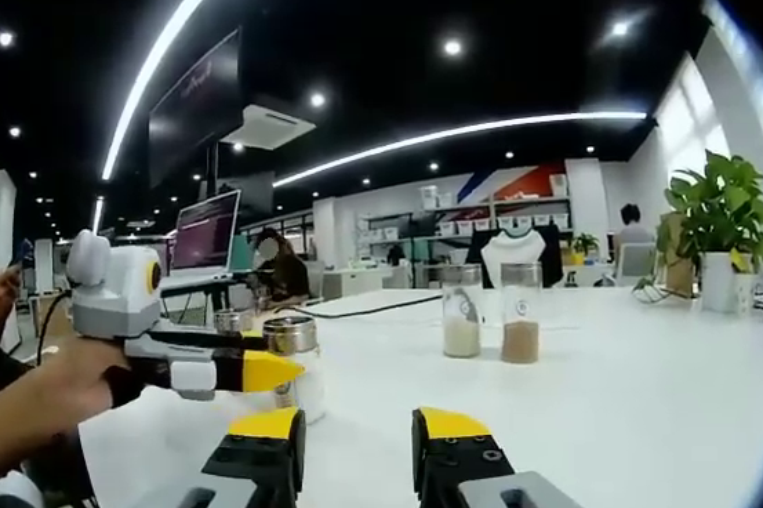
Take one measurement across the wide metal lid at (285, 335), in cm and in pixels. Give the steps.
Physical size ~ 4.4 cm
Opposite edges: (264, 335), (316, 335)
Size in pixels = 316 - 264 = 52 px
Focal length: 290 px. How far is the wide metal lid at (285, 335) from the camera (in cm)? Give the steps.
Distance from the camera = focal length * physical size / size in pixels = 290 * 4.4 / 52 = 24.5 cm
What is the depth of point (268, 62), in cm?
212.8
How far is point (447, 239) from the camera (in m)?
5.333
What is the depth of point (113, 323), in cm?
14.1
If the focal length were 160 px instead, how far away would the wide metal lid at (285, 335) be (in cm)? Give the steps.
Distance from the camera = focal length * physical size / size in pixels = 160 * 4.4 / 52 = 13.5 cm
